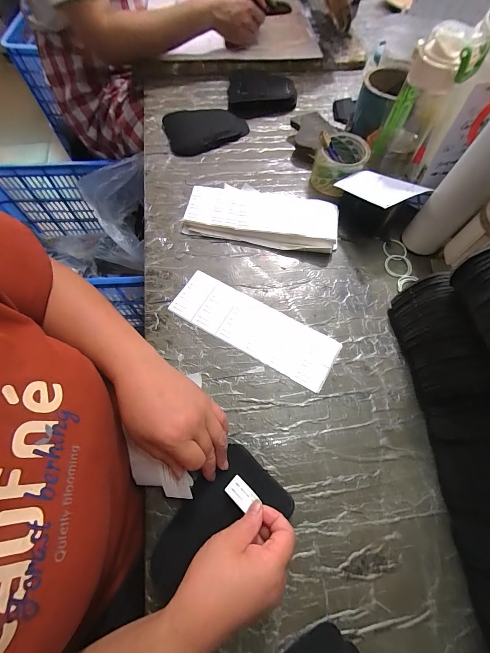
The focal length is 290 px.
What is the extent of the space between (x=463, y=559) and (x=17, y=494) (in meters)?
0.441

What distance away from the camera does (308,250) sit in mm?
482

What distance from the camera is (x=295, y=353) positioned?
0.416 m

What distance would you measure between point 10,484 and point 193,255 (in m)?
0.368

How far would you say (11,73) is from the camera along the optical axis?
6.061 feet

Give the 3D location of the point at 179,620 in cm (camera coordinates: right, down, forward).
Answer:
(-5.0, 22.8, 22.1)

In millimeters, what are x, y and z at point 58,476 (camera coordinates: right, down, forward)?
(-144, 115, 220)

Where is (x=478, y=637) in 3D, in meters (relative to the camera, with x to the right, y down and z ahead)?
(0.240, 0.320, 0.293)

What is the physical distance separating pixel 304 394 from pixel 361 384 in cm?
8.3

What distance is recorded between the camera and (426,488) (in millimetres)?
349

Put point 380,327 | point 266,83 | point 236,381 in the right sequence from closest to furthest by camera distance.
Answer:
point 236,381, point 380,327, point 266,83

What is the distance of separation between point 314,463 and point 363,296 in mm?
263

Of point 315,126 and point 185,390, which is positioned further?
point 315,126

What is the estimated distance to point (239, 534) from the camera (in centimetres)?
26.5

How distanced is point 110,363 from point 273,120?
619 mm

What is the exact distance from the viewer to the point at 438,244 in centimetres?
46.7

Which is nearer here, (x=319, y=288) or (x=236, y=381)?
(x=236, y=381)

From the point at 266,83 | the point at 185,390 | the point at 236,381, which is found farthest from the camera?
the point at 266,83

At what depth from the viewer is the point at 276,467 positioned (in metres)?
0.354

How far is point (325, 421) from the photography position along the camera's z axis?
0.379m

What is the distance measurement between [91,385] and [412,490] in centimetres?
38.8

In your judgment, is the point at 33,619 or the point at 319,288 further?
the point at 319,288

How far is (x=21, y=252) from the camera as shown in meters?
0.291
